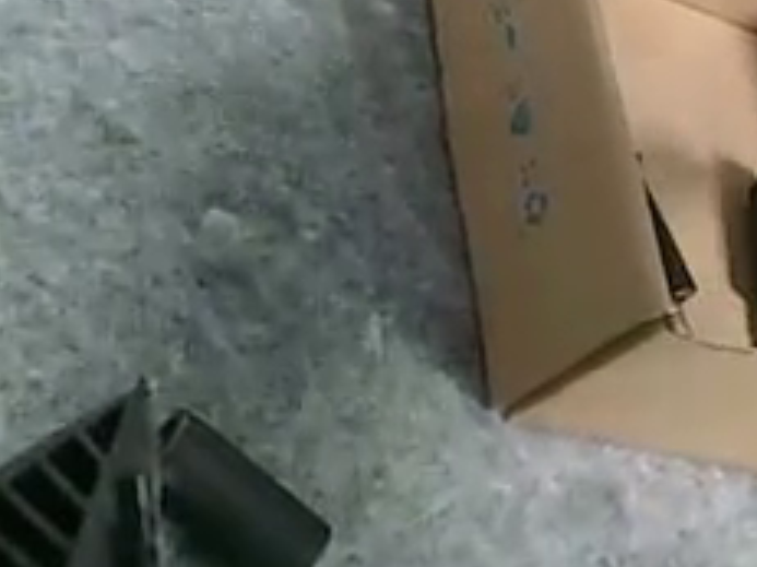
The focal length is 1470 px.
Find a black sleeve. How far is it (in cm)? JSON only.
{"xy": [247, 509], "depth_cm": 25.4}
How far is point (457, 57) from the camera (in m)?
0.358
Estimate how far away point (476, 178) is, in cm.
33.8
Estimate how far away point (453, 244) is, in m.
0.335
